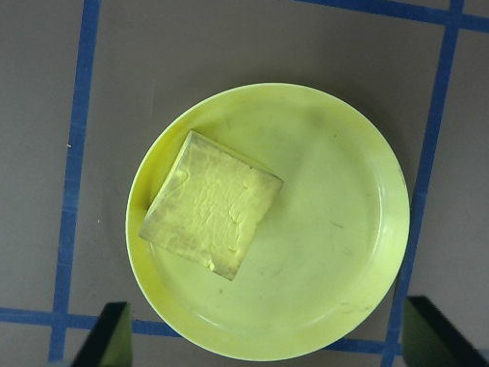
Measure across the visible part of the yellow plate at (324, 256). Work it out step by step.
Real size ~ 18.6 cm
Edge pixels: (126, 222), (407, 222)
Size in pixels = 407 - 126 = 281 px
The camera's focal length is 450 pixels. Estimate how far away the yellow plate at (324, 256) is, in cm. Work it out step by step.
Depth = focal length * real size / size in pixels = 450 * 18.6 / 281 = 29.8 cm
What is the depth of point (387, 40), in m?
0.297
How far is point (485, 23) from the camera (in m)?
0.301
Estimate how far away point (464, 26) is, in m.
0.300
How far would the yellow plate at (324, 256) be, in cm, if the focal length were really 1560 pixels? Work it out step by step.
Depth = focal length * real size / size in pixels = 1560 * 18.6 / 281 = 103.3 cm
